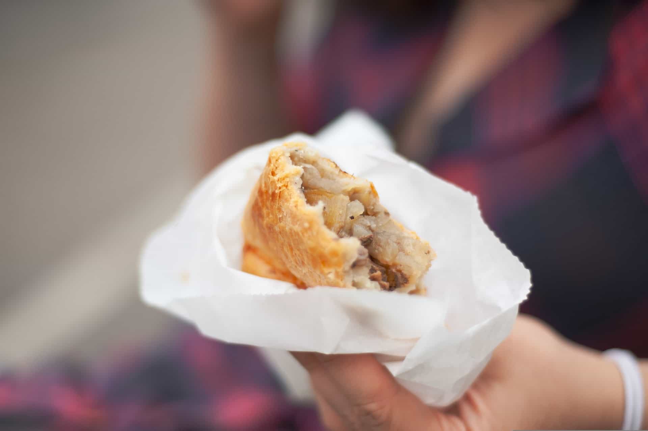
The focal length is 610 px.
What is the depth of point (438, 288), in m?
0.260
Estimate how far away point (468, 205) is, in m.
0.253
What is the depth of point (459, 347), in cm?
23.0
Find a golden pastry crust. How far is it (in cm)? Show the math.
Location: (327, 228)
Edges: (252, 192), (423, 273)
Apparent size = √((423 - 252)² + (273 - 192)²) = 189 px
Actual size ≈ 7.3 cm
Distance from the camera = focal length · actual size / apparent size = 610 · 7.3 / 189 = 23.6 cm
